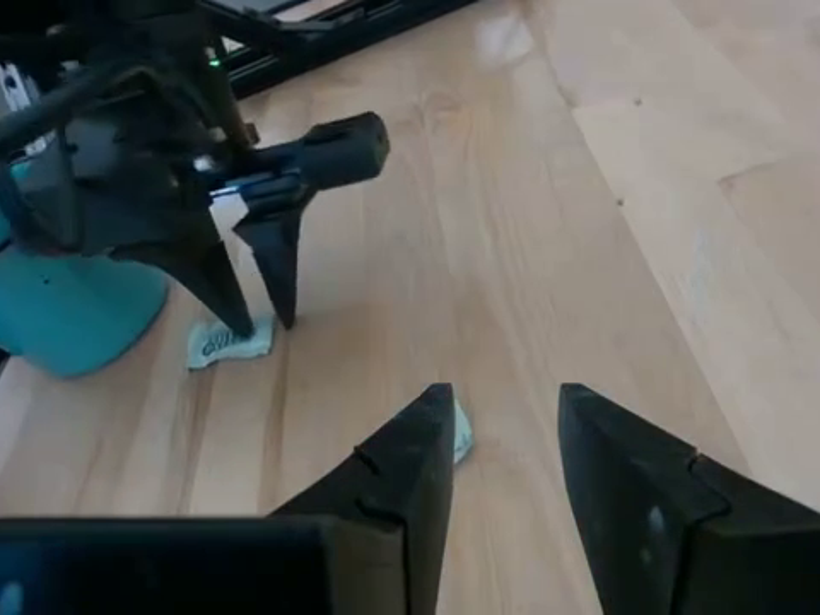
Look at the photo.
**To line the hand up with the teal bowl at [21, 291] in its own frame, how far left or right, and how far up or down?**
Left 23.2 centimeters, then down 3.4 centimeters.

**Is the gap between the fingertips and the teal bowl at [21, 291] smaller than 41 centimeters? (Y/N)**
Y.

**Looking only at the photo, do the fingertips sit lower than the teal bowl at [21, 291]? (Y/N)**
Y.

